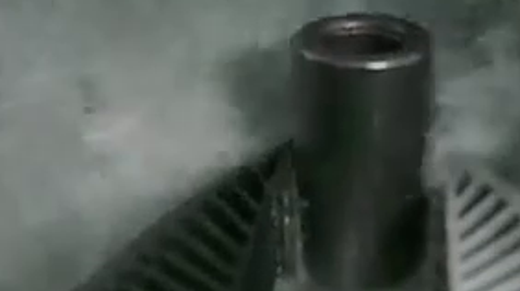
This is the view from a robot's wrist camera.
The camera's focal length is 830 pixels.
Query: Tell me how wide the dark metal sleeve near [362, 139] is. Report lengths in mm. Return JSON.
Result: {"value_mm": 18}
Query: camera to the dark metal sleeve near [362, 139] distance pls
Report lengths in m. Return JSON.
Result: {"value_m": 0.112}
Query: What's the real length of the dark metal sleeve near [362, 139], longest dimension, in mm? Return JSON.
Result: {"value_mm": 39}
